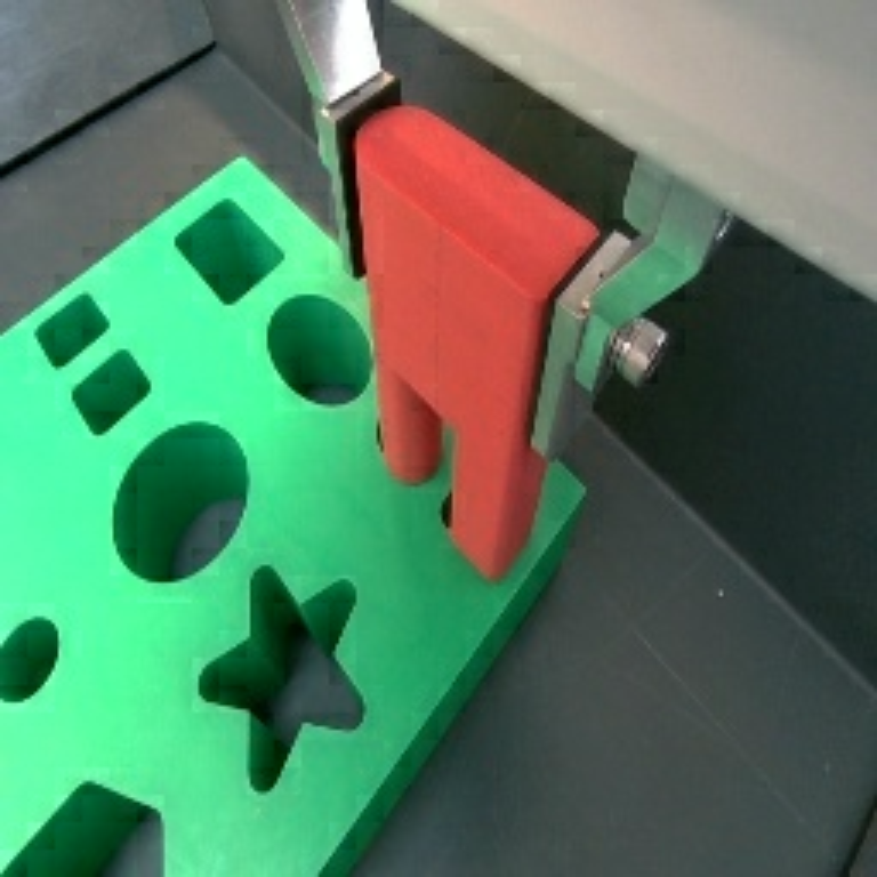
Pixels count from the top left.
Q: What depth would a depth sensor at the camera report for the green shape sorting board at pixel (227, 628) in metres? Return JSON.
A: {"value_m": 0.187}
